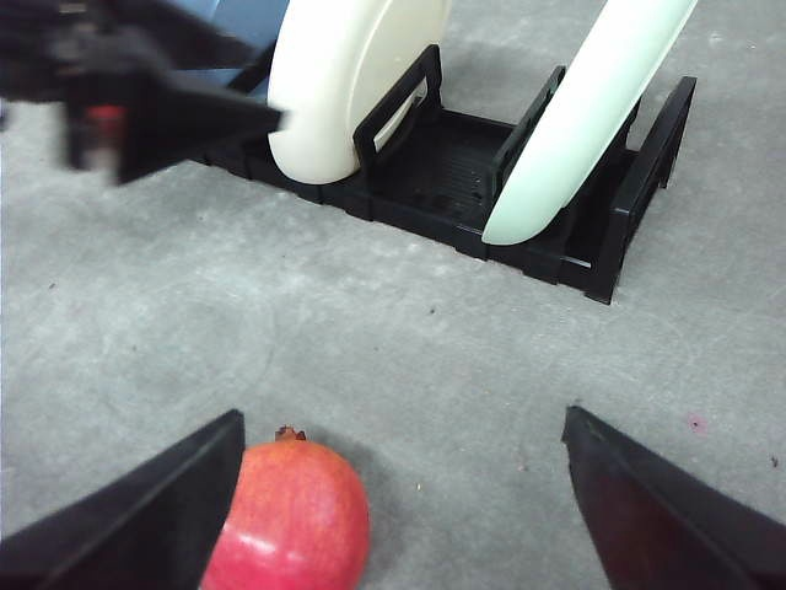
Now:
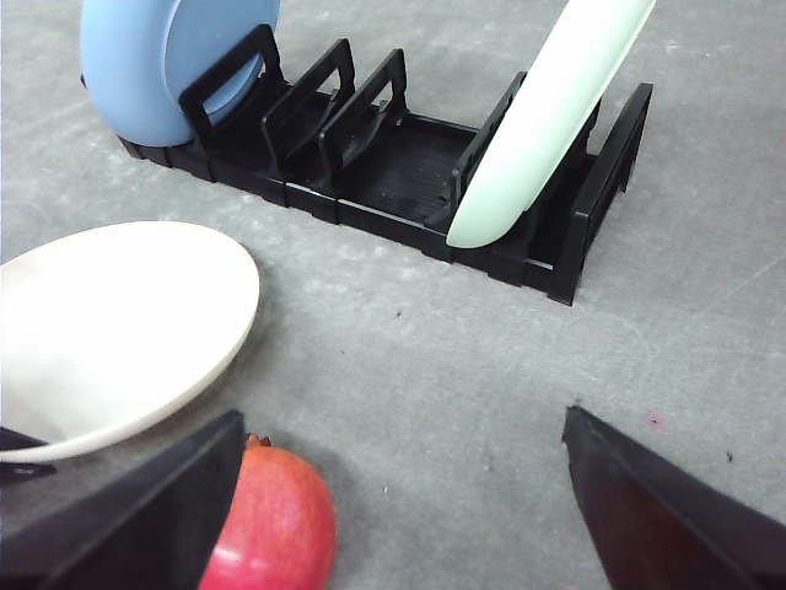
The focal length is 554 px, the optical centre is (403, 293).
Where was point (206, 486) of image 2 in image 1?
on the gripper
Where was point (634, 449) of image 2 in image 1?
on the gripper
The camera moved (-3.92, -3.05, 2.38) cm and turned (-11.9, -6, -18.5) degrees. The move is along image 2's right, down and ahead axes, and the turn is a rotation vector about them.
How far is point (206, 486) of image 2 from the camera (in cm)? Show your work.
Same point in image 1: it moves with the camera, so can't triangulate
Depth by eye ≈ 10.3 cm
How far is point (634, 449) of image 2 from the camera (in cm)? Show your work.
Same point in image 1: it moves with the camera, so can't triangulate
Depth by eye ≈ 10.4 cm
